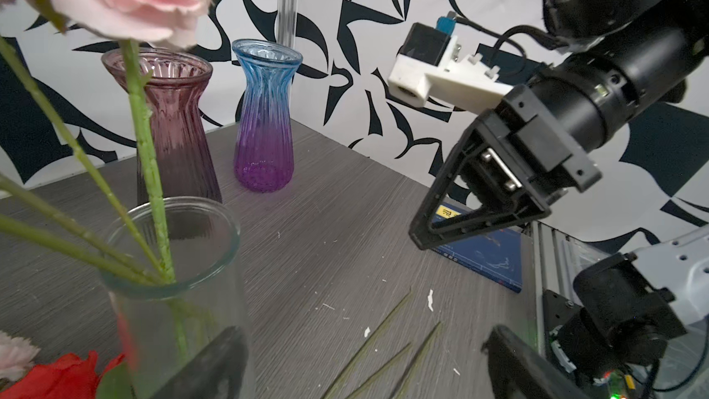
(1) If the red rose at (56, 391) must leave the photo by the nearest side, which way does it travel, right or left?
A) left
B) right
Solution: A
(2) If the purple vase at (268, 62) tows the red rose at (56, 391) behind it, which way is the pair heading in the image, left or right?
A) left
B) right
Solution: B
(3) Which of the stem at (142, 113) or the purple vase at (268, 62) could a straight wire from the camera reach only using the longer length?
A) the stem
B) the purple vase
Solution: B
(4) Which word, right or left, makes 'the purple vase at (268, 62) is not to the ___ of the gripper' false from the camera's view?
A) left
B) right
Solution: A
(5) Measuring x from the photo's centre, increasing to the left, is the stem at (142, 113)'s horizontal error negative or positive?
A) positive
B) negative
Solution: A
